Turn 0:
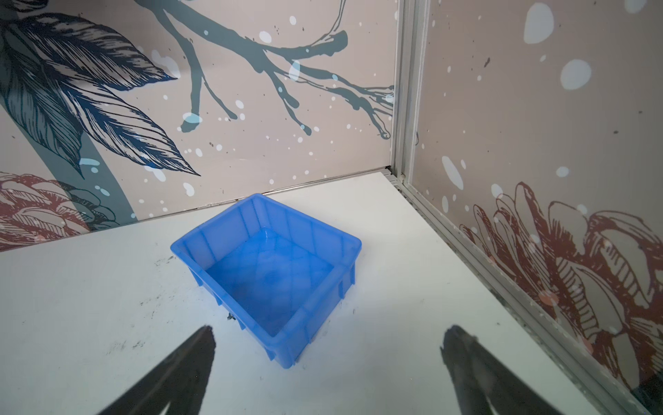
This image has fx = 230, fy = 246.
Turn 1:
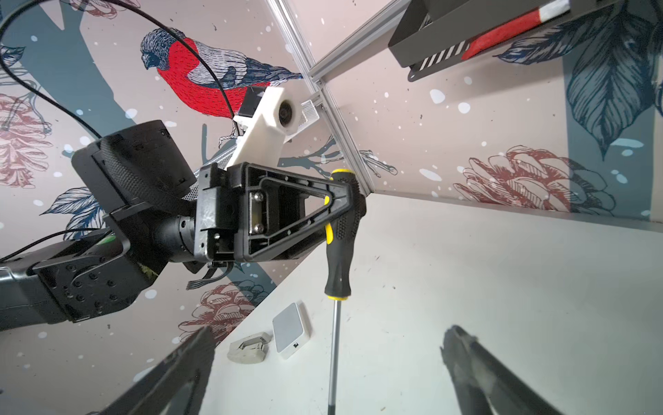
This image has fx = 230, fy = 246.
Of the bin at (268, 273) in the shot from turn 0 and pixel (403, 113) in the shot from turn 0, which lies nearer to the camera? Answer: The bin at (268, 273) in the shot from turn 0 is nearer.
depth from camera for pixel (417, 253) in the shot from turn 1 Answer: Roughly 51.7 cm.
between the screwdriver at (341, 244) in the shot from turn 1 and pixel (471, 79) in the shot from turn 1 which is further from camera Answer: Pixel (471, 79) in the shot from turn 1 is the more distant one.
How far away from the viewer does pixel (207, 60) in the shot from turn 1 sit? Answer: 59.8 cm from the camera.
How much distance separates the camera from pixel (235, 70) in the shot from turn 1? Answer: It's roughly 63.3 cm from the lens.
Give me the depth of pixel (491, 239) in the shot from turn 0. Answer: 34.5 cm or so.
